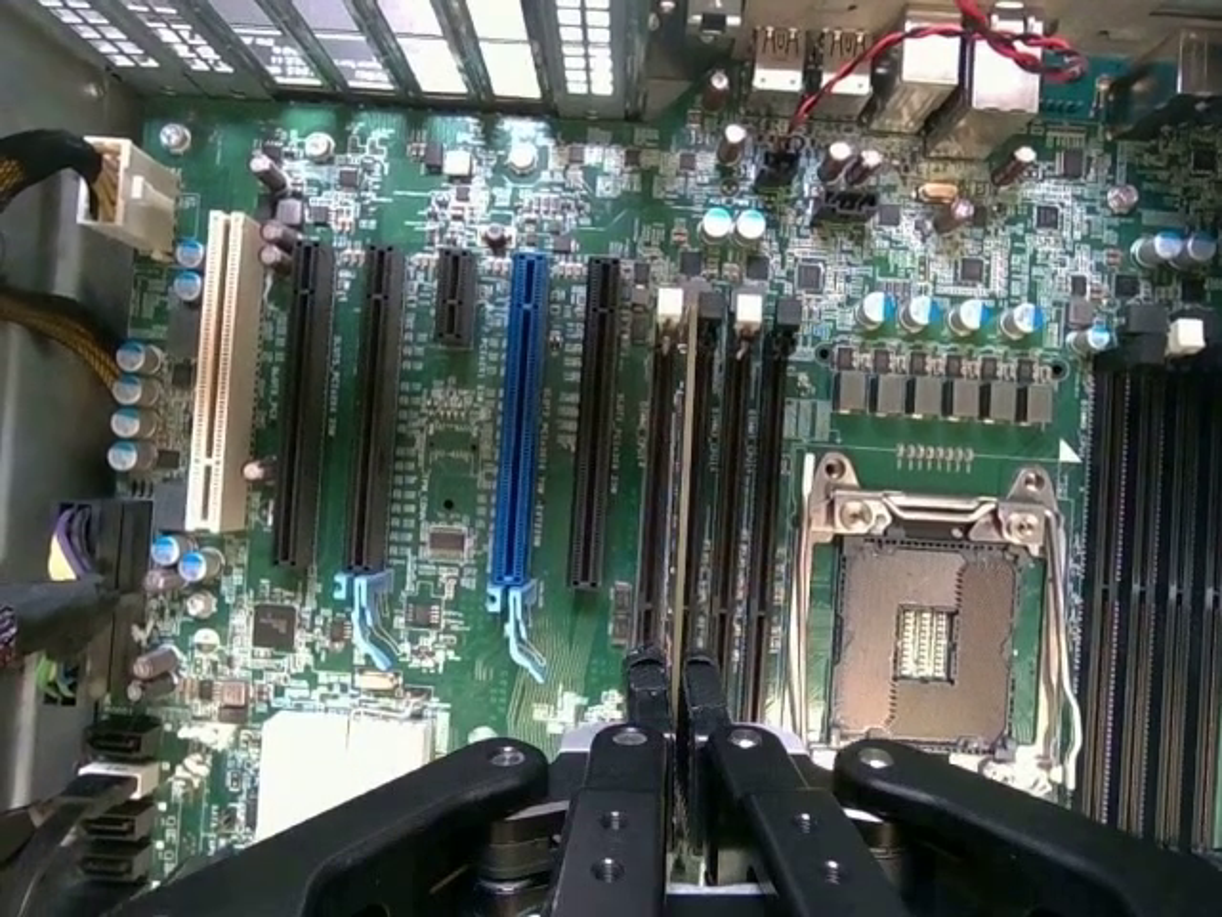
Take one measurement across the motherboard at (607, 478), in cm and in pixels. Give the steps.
Real size ≈ 27.3 cm
Opposite edges: (124, 489), (1090, 468)
Size in the image = √((1090 − 124)² + (489 − 468)²) = 966 px
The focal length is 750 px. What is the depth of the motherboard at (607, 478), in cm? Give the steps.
Depth = focal length × real size / size in the image = 750 × 27.3 / 966 = 21.2 cm
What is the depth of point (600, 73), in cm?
19.0
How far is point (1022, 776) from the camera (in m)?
0.21
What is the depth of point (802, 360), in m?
0.21
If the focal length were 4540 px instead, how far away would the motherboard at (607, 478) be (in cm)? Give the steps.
Depth = focal length × real size / size in the image = 4540 × 27.3 / 966 = 128.3 cm
